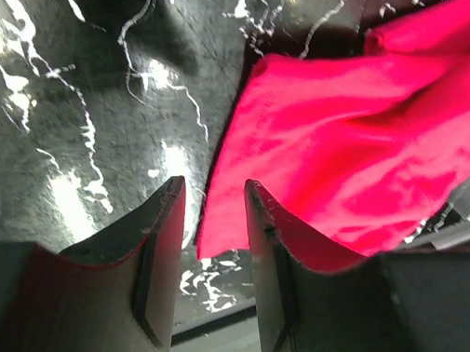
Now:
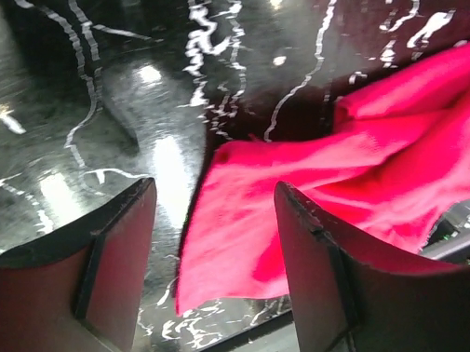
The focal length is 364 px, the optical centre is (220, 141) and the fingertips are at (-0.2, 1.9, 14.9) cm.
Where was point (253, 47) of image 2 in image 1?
out of view
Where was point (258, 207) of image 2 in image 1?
[286, 138]
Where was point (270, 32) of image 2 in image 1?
out of view
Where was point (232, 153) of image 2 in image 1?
[268, 69]
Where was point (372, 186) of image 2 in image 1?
[397, 121]
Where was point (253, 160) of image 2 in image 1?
[288, 76]
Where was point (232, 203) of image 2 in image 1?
[262, 131]
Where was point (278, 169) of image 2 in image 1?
[311, 90]
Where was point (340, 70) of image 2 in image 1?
out of view
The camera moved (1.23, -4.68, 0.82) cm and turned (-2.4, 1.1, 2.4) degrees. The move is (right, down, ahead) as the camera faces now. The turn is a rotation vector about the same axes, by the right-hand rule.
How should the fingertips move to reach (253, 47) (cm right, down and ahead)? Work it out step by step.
In image 1: out of view, so can't triangulate
Estimated depth: about 14.0 cm
Right of the camera = (x - centre x) * depth / focal length = (253 - 220) * 14.0 / 364 = 1.3 cm
Down from the camera = (y - centre y) * depth / focal length = (47 - 141) * 14.0 / 364 = -3.6 cm
Offset = (right, down, depth) - fingertips = (1.3, -3.6, 14.0) - (-0.2, 1.9, 14.9) = (1.5, -5.5, -0.9) cm
Would closing now pinch that exact spot? no
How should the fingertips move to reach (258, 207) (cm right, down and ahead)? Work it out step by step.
In image 1: (286, 138)
Lens distortion: small
Corrected for the turn = (286, 138) rotated by (2.4, -1.1, -2.4) degrees = (278, 120)
Parallax in y = 120 - 207 = -87 px
Pixels from centre = 120 - 141 = -21 px
Depth = (focal length * move down - pixels from centre * move ahead) / parallax = (364 * (-4.68) - (-21) * 0.82) / (-87) = (-1703.52 - (-17.22)) / (-87) = -1686.3 / (-87) = 19.4 cm
Right of the camera = (x - centre x) * depth / focal length = (258 - 220) * 19.4 / 364 = 2.0 cm
Down from the camera = (y - centre y) * depth / focal length = (207 - 141) * 19.4 / 364 = 3.5 cm
Offset = (right, down, depth) - fingertips = (2.0, 3.5, 19.4) - (-0.2, 1.9, 14.9) = (2.2, 1.6, 4.5) cm
Would closing now pinch that exact spot? no
